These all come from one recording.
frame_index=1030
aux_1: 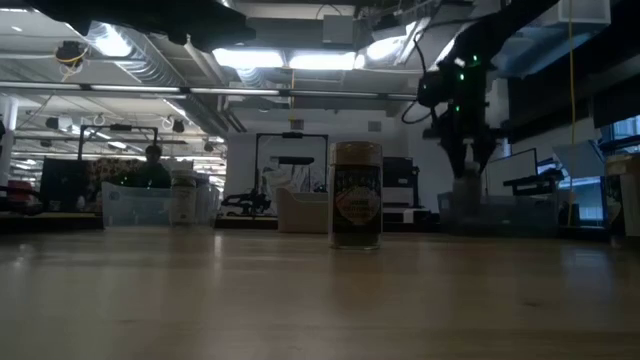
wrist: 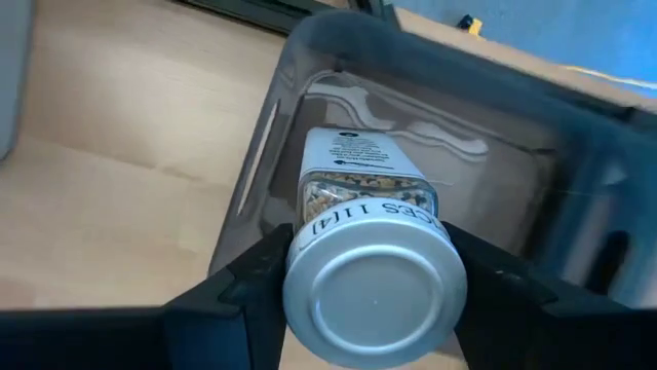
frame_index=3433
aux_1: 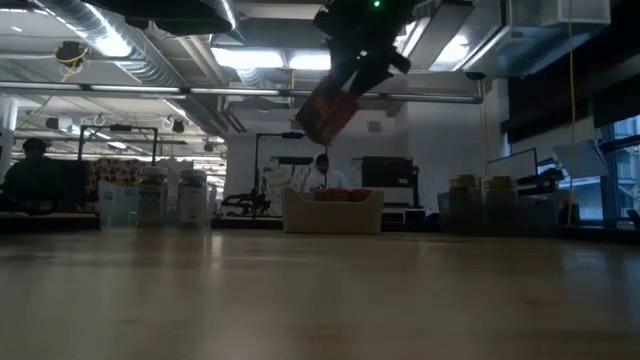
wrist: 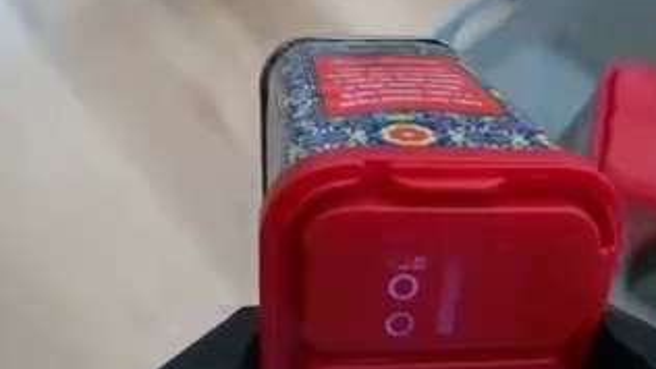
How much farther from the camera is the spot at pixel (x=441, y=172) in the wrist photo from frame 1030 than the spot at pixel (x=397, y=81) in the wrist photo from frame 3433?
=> 0.114 m
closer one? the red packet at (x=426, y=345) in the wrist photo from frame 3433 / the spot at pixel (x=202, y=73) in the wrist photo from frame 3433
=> the red packet at (x=426, y=345) in the wrist photo from frame 3433
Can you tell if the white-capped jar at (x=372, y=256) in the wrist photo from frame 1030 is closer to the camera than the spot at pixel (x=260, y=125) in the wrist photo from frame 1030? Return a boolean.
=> true
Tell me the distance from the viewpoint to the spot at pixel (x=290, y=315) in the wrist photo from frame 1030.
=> approx. 0.081 m
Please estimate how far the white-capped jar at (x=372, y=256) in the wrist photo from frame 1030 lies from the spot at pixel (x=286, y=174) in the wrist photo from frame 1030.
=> approx. 0.150 m
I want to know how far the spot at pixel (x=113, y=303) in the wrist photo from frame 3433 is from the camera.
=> approx. 0.306 m
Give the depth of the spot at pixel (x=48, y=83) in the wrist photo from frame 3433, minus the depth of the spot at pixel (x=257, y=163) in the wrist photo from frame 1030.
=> 0.204 m
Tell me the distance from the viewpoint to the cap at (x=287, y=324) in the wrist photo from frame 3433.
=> approx. 0.085 m
